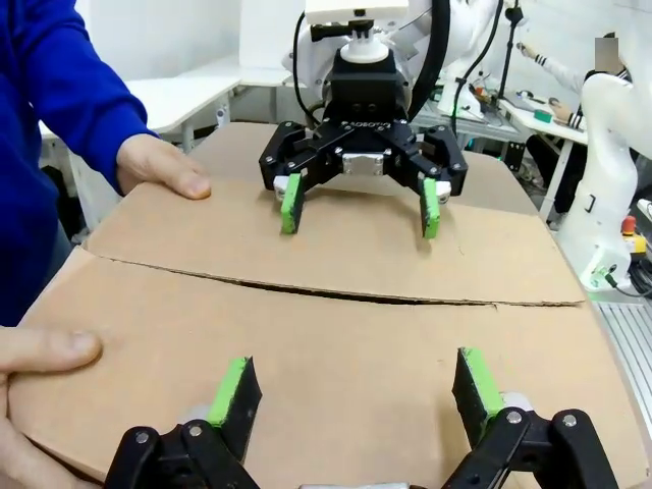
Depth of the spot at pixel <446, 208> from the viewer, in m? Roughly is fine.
About 0.29m
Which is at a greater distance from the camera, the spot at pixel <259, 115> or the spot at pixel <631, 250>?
The spot at pixel <259, 115>
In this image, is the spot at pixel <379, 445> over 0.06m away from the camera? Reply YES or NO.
YES
